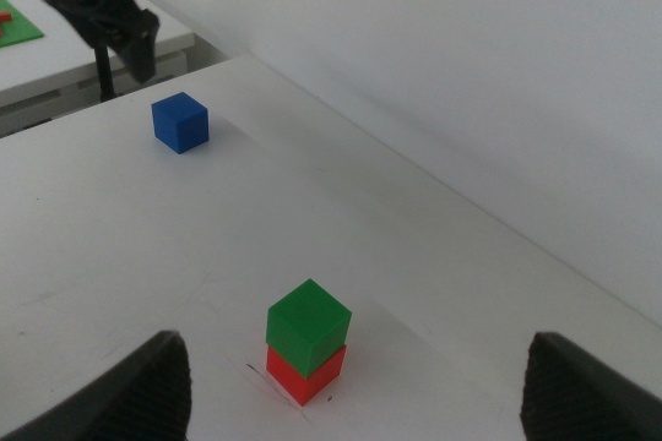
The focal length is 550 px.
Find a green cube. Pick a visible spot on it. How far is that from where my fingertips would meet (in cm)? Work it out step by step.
Where the fingertips would meet: at (357, 372), depth ≈ 11.9 cm
Green cube: at (308, 326), depth ≈ 43.9 cm
Ahead = object depth − fingertip depth = 43.9 − 11.9 = 32.0 cm
Right of the fingertips ≈ -1.9 cm
Down from the fingertips ≈ 5.0 cm
Total distance = √(ahead² + right² + down²) = √(32.0² + (-1.9)² + 5.0²) = 32.4 cm
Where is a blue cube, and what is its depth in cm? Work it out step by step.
Pixel: (179, 114)
Edges: (154, 133), (208, 112)
Size in pixels = √((208 − 154)² + (133 − 112)²) = 58 px
Actual size ≈ 7.8 cm
Distance = focal length × actual size / size in pixels = 550 × 7.8 / 58 = 74.0 cm
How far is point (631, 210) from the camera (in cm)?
59.3
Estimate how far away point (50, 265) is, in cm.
58.2
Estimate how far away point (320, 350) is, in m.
0.449
